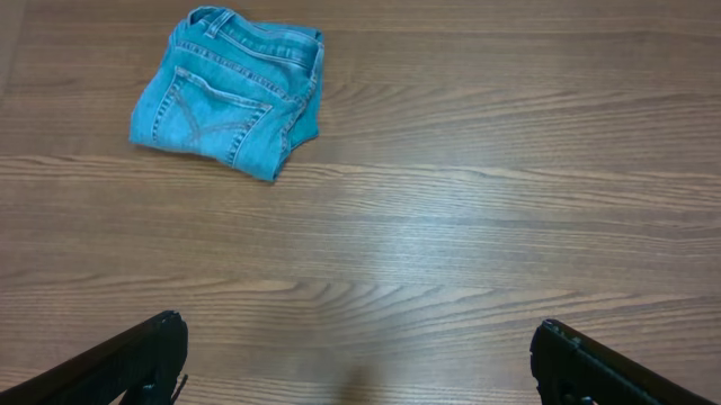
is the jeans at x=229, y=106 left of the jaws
yes
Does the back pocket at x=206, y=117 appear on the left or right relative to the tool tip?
Left, I think.
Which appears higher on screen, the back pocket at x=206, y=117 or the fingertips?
In the image, the back pocket at x=206, y=117 appears higher than the fingertips.
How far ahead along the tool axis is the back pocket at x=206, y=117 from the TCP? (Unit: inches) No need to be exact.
Close to 16 in.
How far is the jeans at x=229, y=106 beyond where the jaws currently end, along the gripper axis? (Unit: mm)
Estimated 410 mm.
